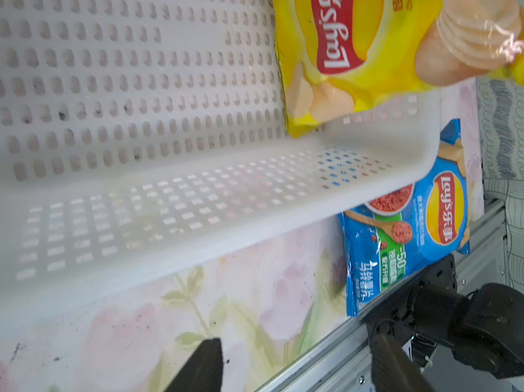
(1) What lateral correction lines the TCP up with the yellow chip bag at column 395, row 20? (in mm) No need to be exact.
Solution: right by 62 mm
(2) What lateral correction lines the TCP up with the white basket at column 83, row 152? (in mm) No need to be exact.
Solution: left by 145 mm
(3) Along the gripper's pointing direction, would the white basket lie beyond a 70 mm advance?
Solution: yes
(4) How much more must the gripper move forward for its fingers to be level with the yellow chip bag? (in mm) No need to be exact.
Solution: about 155 mm
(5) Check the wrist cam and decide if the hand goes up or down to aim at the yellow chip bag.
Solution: up
